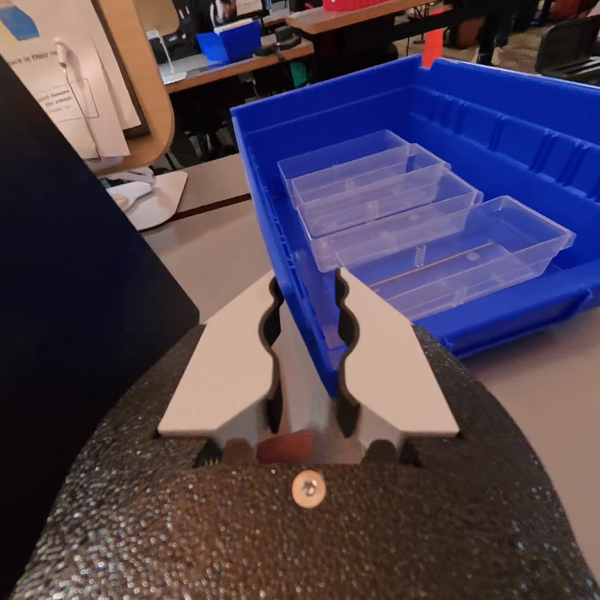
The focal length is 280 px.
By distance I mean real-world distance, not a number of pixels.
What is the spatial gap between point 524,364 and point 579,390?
1.06 inches

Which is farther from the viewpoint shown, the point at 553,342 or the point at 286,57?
the point at 286,57

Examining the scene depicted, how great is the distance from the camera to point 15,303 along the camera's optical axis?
9.3cm

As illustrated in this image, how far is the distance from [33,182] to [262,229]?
3.46 inches

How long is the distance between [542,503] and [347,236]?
0.191 metres

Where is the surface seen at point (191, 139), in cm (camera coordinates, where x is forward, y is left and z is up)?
(190.4, 73.1, 109.4)

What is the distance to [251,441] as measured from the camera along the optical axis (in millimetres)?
72

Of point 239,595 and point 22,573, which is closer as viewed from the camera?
point 239,595

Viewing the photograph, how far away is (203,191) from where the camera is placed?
1.365 ft

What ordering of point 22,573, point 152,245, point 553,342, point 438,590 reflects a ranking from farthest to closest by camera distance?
point 152,245
point 553,342
point 22,573
point 438,590

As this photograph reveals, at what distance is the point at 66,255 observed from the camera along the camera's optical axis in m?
0.116

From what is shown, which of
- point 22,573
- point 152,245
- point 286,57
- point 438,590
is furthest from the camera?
point 286,57

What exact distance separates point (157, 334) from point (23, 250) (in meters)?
0.076

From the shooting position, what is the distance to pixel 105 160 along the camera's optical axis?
0.901ft

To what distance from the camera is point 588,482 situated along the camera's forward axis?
0.124 m

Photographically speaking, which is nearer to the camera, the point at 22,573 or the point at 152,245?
the point at 22,573

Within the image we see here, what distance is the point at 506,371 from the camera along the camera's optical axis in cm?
16.3

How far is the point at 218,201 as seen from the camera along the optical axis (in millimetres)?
384

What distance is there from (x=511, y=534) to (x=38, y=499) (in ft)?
0.417

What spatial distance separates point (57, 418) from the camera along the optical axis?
99 millimetres

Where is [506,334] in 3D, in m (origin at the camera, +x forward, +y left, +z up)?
(0.142, -0.110, -0.018)

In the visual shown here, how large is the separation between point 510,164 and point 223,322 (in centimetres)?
25.2

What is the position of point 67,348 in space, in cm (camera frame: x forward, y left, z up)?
(10.8, 8.7, -1.8)
